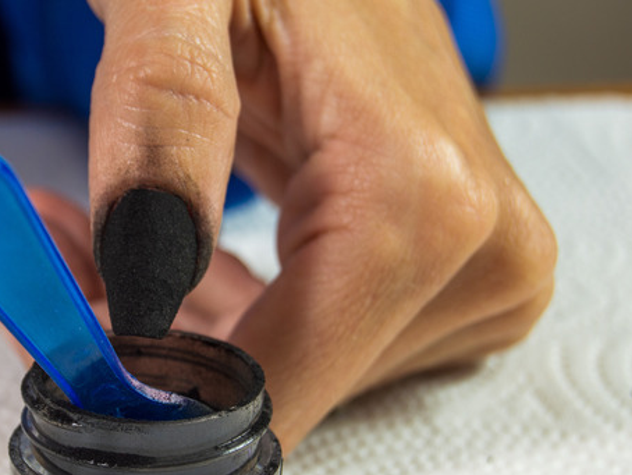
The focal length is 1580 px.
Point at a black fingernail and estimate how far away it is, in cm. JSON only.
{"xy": [146, 261], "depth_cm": 21.7}
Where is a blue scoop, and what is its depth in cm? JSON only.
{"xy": [29, 282], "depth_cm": 20.6}
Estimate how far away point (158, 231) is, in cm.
21.8
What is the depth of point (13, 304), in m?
0.208
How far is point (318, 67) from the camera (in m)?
0.276
